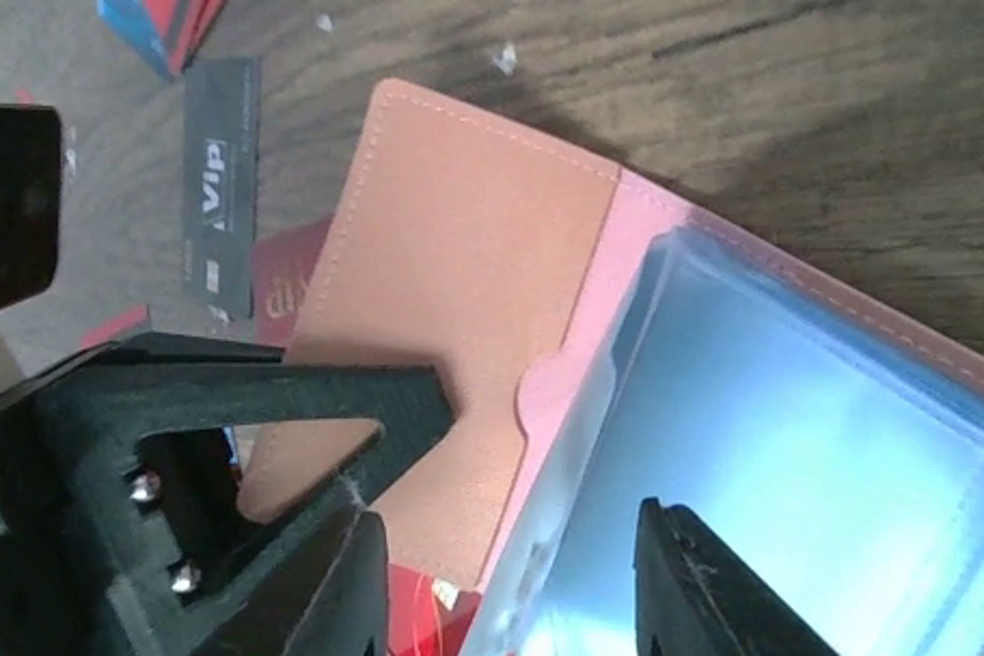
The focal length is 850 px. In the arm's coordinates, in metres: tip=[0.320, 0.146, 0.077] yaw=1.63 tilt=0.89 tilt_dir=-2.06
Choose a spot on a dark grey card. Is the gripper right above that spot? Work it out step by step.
Dark grey card: at (221, 89)
Going straight down, the gripper lands at: (745, 469)
Error right in the picture ≈ -0.205 m
Error up in the picture ≈ 0.085 m
Picture right, in the arm's axes = (cos(yaw), sin(yaw)) = (cos(1.63), sin(1.63)) = (-0.059, 0.998)
Picture up, in the arm's axes = (-sin(yaw), cos(yaw)) = (-0.998, -0.059)
Move = error right × picture right + error up × picture up = -0.205 × (-0.059, 0.998) + 0.085 × (-0.998, -0.059) = (-0.073, -0.210) m
Goal = tip + move = (0.320, 0.146) + (-0.073, -0.210) = (0.247, -0.064) m
Distance to move = √((-0.073)² + (-0.210)²) = 0.222 m
Lined up (within 0.02 m)? 0.222 ≥ 0.02, so no
